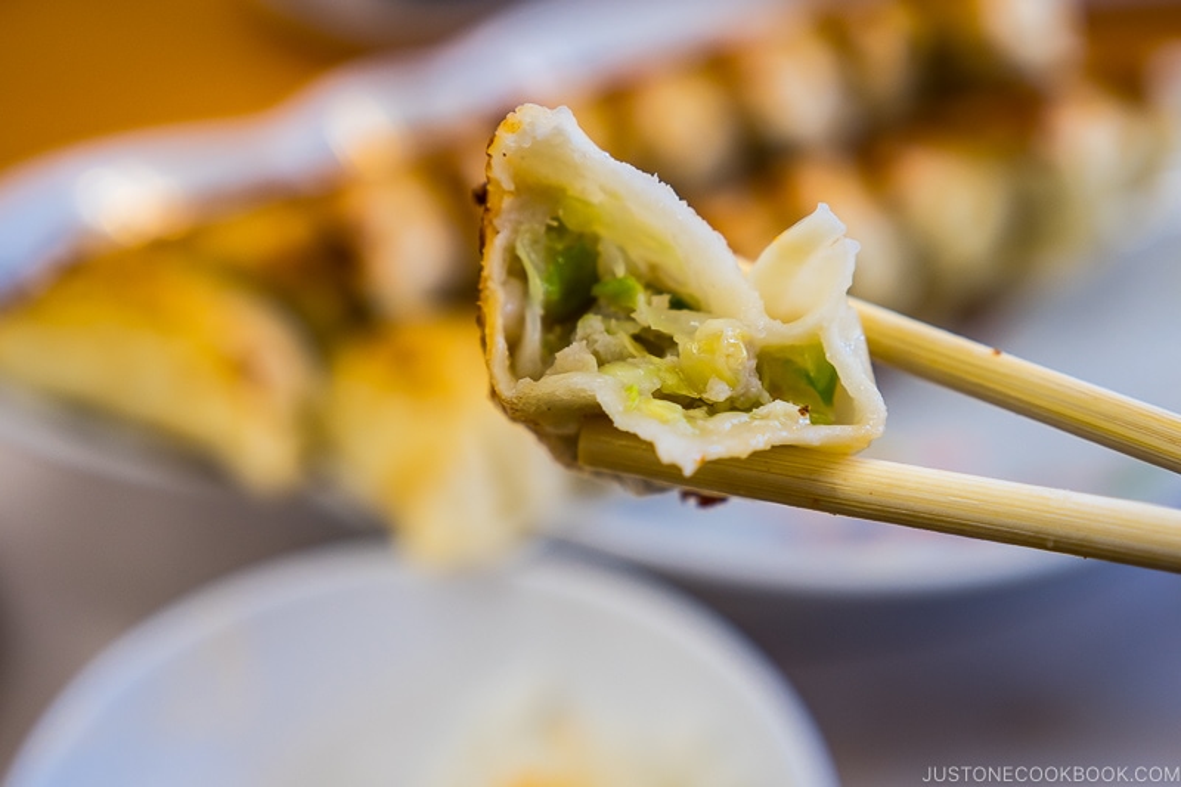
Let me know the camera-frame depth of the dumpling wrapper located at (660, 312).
14.5 centimetres
